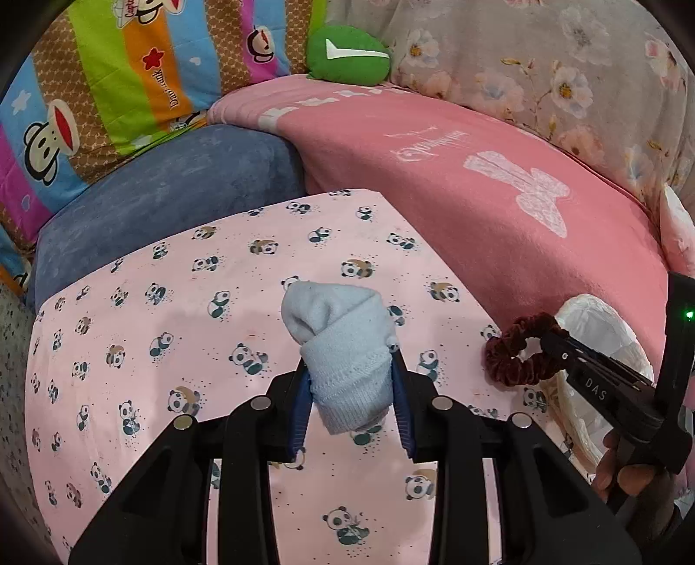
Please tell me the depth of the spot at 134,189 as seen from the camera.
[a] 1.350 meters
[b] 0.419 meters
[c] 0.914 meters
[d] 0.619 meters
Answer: [b] 0.419 meters
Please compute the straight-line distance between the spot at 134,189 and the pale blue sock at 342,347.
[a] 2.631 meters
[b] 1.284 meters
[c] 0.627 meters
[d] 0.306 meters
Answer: [c] 0.627 meters
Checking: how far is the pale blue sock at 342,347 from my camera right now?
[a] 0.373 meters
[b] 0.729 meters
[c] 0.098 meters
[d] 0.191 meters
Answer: [c] 0.098 meters
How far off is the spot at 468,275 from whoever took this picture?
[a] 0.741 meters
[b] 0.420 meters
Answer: [b] 0.420 meters
